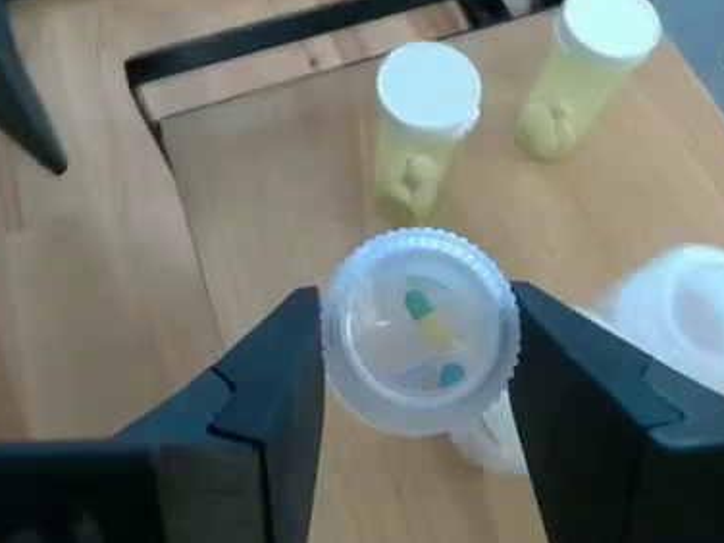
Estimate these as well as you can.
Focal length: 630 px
**Question:** To have a horizontal scan of the image reach the white cap located at (428, 81) before the bottle located at (607, 24), should it begin at the right or left edge?
A. left
B. right
**Answer:** A

**Question:** If someone named the wrong side of the white cap located at (428, 81) for the bottle located at (607, 24) from the camera's view, which side would a correction say: right or left?
A. left
B. right
**Answer:** B

